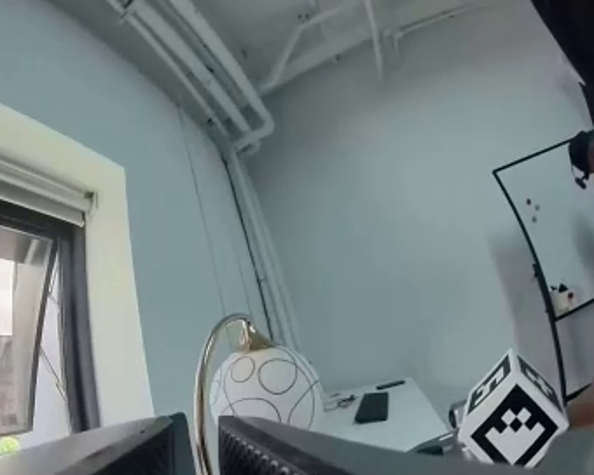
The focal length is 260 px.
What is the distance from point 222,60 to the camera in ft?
4.94

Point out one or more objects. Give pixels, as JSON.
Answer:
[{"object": "lamp", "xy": [262, 390]}]

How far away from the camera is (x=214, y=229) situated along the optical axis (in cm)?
128.9

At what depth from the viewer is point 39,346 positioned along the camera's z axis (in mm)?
552

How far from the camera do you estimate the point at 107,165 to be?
2.254 ft

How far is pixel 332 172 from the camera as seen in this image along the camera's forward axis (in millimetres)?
2152

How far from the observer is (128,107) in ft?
3.14

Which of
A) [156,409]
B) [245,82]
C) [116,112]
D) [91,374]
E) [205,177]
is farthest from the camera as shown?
[245,82]

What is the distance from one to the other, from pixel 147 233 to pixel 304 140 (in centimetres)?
181.3

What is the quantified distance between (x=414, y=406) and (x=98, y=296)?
1287 mm

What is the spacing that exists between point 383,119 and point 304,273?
4.561 ft

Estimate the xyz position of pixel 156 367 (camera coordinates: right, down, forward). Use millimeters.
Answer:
(-329, 320, 529)

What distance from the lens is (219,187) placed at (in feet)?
5.42

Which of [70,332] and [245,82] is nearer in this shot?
[70,332]

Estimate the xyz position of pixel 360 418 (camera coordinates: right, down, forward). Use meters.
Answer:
(0.301, 0.687, 0.945)

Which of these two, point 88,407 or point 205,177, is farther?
point 205,177

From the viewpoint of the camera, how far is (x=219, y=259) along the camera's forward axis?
1200mm

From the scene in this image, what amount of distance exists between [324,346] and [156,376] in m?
1.41
